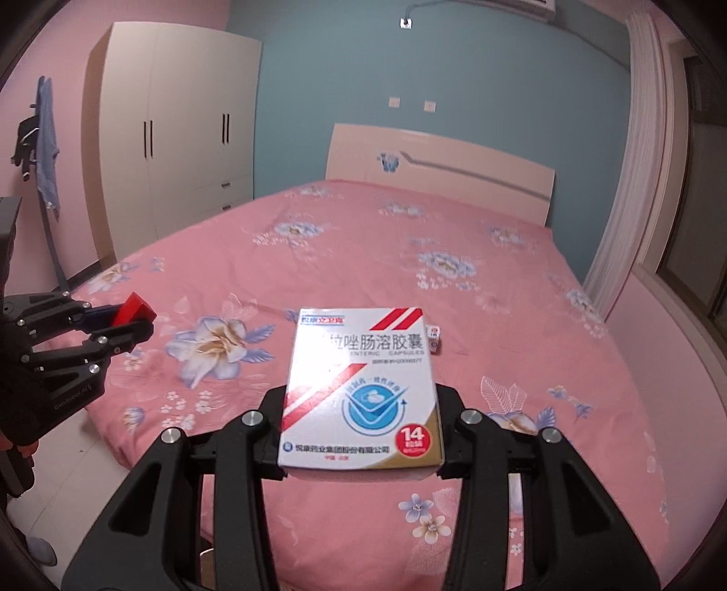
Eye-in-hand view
Would the spot at <427, 127> be farther from the viewpoint than the spot at <385, 355>? Answer yes or no.

yes

need distance the spot at <422, 67> to the spot at <385, 355>
[meters]

2.34 m

Say which is more distant from the camera: the spot at <362, 293> or the spot at <264, 426>.

the spot at <362, 293>

How far from the spot at <431, 212> is the spot at <165, 152>, in meters?

1.95 m

is the spot at <431, 212> closer than 3 m to the camera
Answer yes or no.

yes

What is the direct line distance between the spot at <362, 293> and the spot at <264, 426>, in meters?

0.68 m

